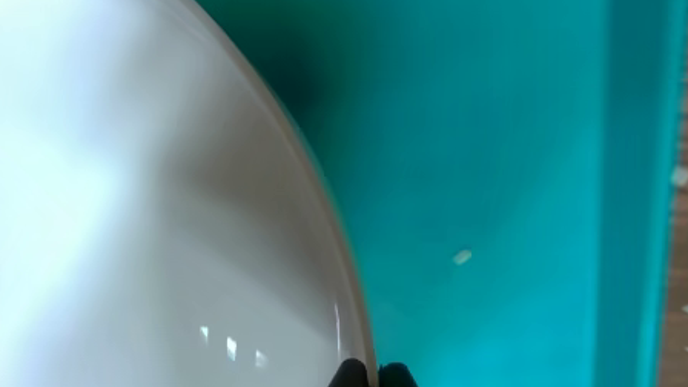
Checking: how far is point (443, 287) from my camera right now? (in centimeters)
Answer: 17.0 centimetres
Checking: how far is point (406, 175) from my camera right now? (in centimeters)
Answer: 15.6 centimetres
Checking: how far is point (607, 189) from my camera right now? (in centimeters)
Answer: 15.6 centimetres
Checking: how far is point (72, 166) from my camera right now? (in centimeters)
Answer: 15.1 centimetres
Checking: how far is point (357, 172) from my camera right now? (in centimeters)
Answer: 15.6 centimetres
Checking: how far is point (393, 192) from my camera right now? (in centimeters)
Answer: 15.8 centimetres
